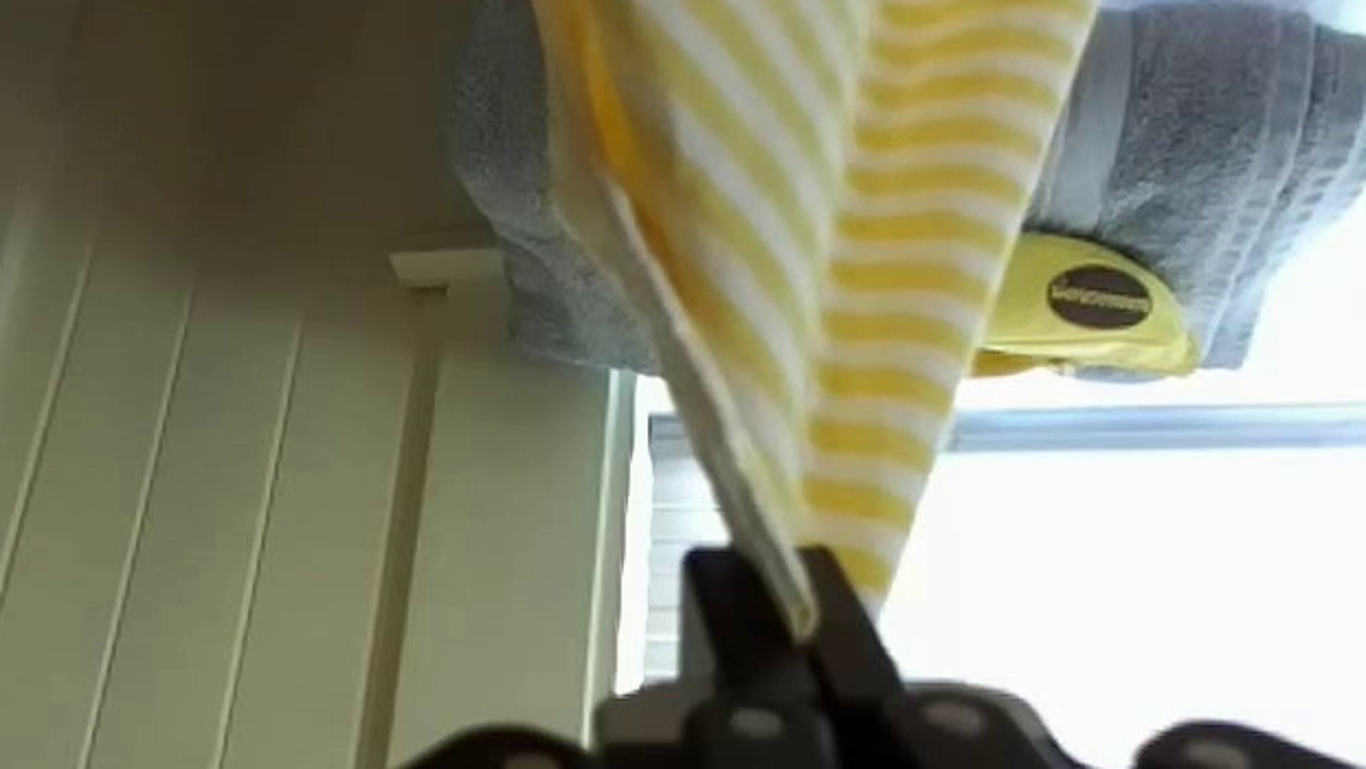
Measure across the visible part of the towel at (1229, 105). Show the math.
True size ≈ 13.0 cm
Edges: (1164, 282), (1265, 10)
Apparent size = √((1265 − 1164)² + (282 − 10)²) = 290 px
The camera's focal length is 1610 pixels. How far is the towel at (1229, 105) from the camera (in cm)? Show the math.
Distance = focal length × true size ÷ apparent size = 1610 × 13.0 ÷ 290 = 72.2 cm
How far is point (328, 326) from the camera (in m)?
1.162
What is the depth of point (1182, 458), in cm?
104.6
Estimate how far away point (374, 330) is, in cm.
114.8
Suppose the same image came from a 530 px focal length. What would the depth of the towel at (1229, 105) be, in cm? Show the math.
Distance = focal length × true size ÷ apparent size = 530 × 13.0 ÷ 290 = 23.8 cm
